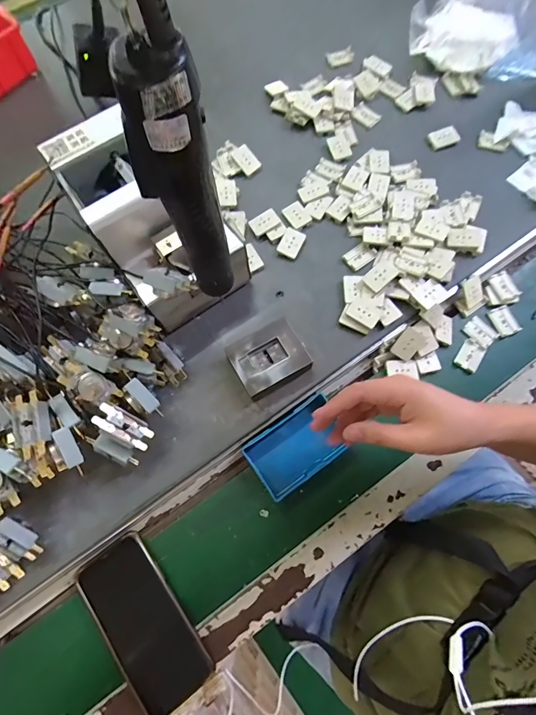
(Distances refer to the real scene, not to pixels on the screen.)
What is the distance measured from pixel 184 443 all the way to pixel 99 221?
0.789 feet

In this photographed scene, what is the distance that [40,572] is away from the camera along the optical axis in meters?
0.38

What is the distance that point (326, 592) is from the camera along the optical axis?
49.6 cm

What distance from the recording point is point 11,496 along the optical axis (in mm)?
354

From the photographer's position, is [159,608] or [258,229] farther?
[258,229]

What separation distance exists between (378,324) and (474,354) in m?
0.13

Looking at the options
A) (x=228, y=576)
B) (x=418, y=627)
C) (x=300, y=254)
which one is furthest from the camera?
(x=300, y=254)

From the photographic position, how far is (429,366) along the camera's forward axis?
454 mm

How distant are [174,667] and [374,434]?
305 mm

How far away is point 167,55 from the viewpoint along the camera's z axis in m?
0.16

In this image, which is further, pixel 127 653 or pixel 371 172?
pixel 371 172

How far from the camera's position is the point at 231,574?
1.317 feet

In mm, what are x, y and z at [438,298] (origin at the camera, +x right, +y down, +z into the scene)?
(200, -69, 433)

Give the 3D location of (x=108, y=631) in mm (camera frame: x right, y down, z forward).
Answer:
(-160, 275, 371)

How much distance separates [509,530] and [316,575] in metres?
0.21

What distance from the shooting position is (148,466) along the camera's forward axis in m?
0.41

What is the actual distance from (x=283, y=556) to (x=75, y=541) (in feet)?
0.72

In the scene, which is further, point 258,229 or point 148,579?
point 258,229

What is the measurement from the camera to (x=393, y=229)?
0.47m

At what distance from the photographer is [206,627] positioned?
38.3 cm

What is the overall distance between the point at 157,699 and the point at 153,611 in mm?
72

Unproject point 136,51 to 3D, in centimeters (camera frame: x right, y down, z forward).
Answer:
(-5.7, -13.3, 16.1)

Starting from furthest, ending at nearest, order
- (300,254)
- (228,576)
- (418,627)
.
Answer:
(300,254) > (228,576) > (418,627)
